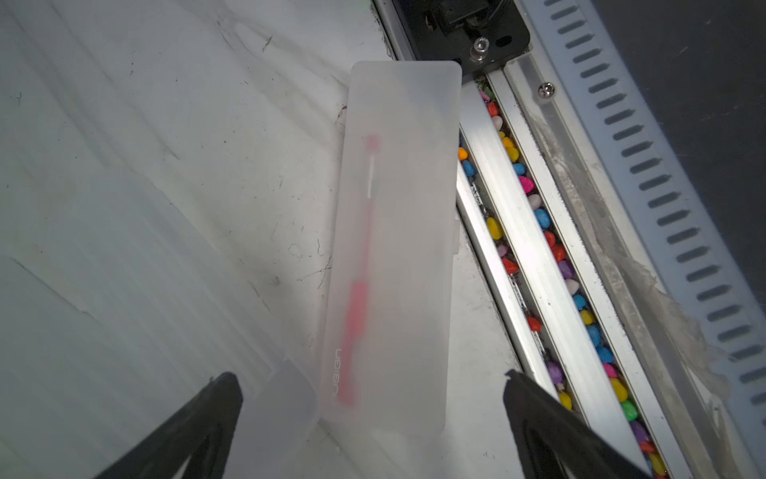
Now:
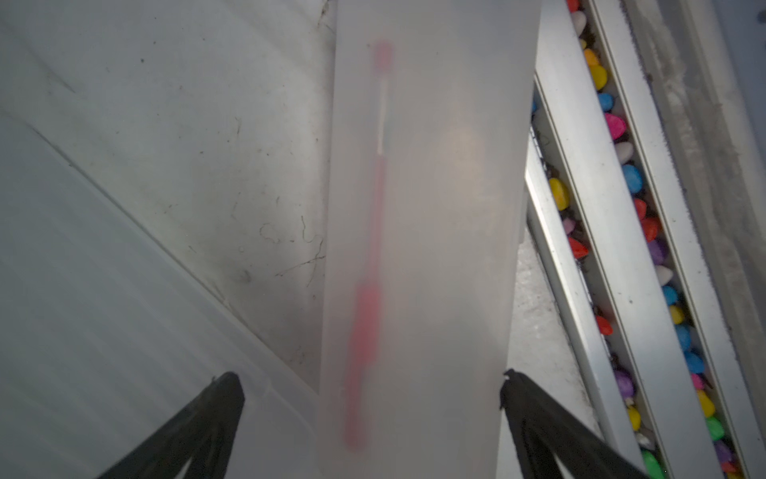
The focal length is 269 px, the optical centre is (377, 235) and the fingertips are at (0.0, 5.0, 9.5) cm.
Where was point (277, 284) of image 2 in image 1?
[297, 286]
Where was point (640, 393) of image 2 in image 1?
[566, 379]
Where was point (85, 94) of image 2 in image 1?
[185, 160]
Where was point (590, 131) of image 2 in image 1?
[509, 187]
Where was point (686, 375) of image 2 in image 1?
[599, 364]
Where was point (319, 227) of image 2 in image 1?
[328, 246]
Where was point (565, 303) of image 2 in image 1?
[502, 304]
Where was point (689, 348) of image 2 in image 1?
[601, 343]
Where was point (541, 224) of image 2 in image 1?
[481, 247]
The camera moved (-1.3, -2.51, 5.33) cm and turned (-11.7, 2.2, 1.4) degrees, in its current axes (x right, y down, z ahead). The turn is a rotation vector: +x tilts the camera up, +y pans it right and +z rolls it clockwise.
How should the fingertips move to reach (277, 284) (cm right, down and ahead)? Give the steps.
In image 1: (297, 286)
Lens distortion: small
With the camera's turn undone = (297, 286) rotated by (11.7, -2.2, -1.4) degrees = (288, 233)
Shift in y = 233 - 284 = -51 px
Pixels from centre = 233 - 235 = -2 px
Depth = (focal length * move down - pixels from centre * move ahead) / shift = (269 * (-2.51) - (-2) * 5.33) / (-51) = (-675.19 - (-10.66)) / (-51) = -664.53 / (-51) = 13.0 cm
Right of the camera ~ -4.8 cm
Down from the camera ~ 2.2 cm
From the fingertips = (right, down, depth) - fingertips = (-4.8, 2.2, 13.0) - (0.0, 5.0, 9.5) = (-4.8, -2.8, 3.5) cm
Between the fingers? no
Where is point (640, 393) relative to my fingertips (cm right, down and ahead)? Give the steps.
In image 1: (566, 379)
Lens distortion: small
With the camera's turn undone = (566, 379) rotated by (11.7, -2.2, -1.4) degrees = (540, 308)
Shift in x = 540 - 640 = -100 px
Pixels from centre = 540 - 377 = 163 px
Depth = (focal length * move right - pixels from centre * move ahead) / shift = (269 * (-1.3) - 163 * 5.33) / (-100) = (-349.7 - 868.79) / (-100) = -1218.49 / (-100) = 12.2 cm
Right of the camera ~ 12.0 cm
Down from the camera ~ 6.7 cm
From the fingertips = (right, down, depth) - fingertips = (12.0, 6.7, 12.2) - (0.0, 5.0, 9.5) = (12.0, 1.7, 2.7) cm
Between the fingers? no
